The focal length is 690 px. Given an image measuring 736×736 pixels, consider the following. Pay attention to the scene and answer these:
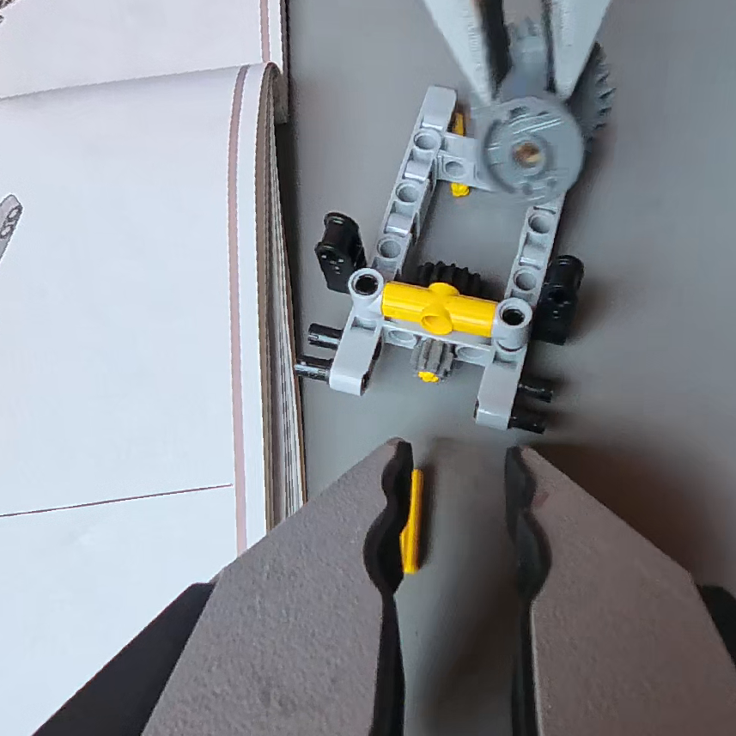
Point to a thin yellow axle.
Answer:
[412, 520]

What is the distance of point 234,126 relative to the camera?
0.19 m

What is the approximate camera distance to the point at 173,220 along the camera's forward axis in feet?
0.62

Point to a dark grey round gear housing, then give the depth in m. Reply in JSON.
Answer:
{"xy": [530, 150], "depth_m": 0.137}

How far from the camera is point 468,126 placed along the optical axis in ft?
0.66

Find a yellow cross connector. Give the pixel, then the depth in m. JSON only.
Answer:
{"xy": [438, 308], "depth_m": 0.151}

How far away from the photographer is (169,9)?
0.776 feet

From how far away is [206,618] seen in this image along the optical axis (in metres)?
0.09

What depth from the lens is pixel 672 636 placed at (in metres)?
0.08

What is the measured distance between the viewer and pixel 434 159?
0.596ft
